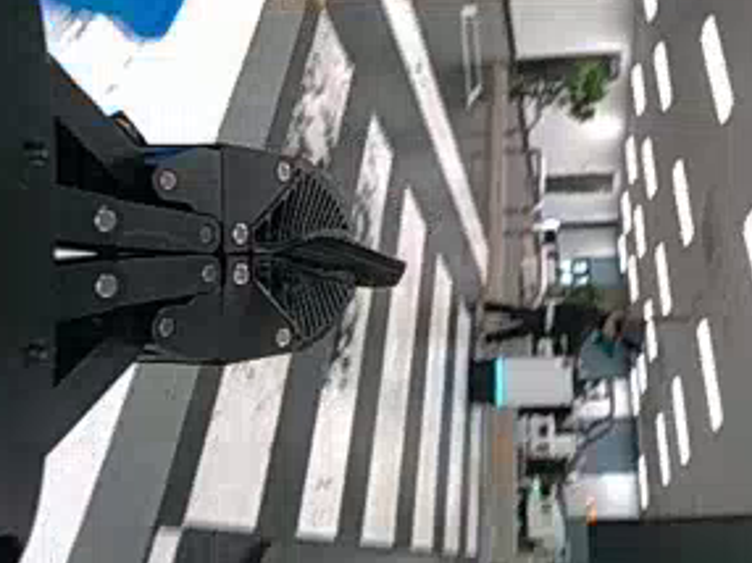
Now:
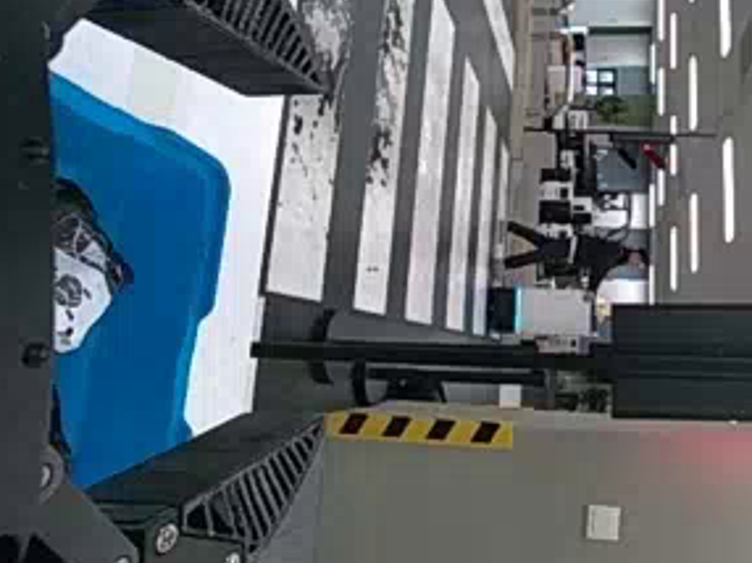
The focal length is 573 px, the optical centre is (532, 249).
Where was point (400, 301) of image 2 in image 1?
[357, 519]
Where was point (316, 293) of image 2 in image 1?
[250, 520]
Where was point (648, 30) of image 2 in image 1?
[615, 223]
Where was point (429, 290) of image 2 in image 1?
[393, 504]
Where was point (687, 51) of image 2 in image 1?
[653, 240]
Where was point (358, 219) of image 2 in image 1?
[310, 427]
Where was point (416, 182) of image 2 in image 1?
[380, 383]
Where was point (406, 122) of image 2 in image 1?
[370, 323]
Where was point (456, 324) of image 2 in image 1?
[424, 543]
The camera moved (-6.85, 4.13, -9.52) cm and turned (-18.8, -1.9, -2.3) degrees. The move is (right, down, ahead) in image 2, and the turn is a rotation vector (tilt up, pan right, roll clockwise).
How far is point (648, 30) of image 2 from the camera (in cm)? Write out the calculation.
Same point in image 1: (615, 223)
Lens distortion: small
With the camera's turn undone = (615, 223) rotated by (18.8, 1.9, 2.3) degrees = (646, 28)
Parallax in x = 646 − 648 = -2 px, too small to triangulate
Estimated depth ≈ 901.6 cm
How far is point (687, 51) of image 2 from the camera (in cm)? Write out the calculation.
Same point in image 1: (653, 240)
Lens distortion: small
With the camera's turn undone = (653, 240) rotated by (18.8, 1.9, 2.3) degrees = (685, 49)
Parallax in x = 685 − 687 = -2 px, too small to triangulate
Estimated depth ≈ 846.7 cm
